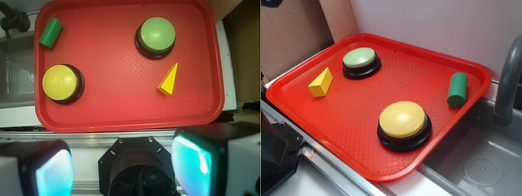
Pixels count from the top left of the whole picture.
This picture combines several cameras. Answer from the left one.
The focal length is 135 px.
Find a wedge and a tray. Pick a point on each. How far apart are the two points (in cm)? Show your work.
Wedge: pixel (168, 79), depth ~ 26.7 cm
Tray: pixel (123, 110), depth ~ 29.3 cm
Offset in the image plane ~ 11.1 cm
Depth offset = 29.3 - 26.7 = 2.6 cm
Straight-line distance = sqrt(offset in the image plane**2 + depth offset**2) = sqrt(11.1**2 + 2.6**2) = 11.4 cm
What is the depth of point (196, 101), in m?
0.296
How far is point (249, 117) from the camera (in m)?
0.281
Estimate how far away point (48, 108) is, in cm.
29.2
